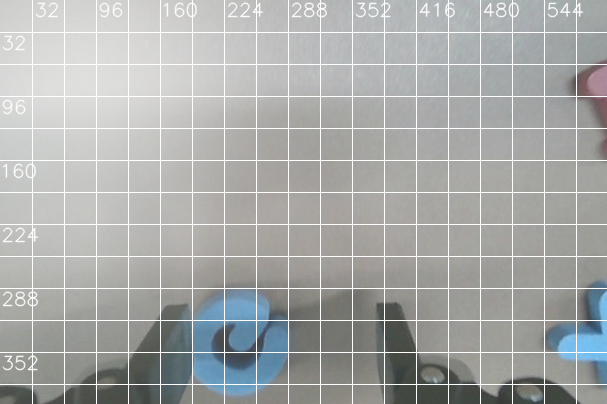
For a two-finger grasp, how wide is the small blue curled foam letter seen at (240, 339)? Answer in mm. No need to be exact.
29

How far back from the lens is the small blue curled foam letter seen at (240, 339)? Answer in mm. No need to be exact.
155

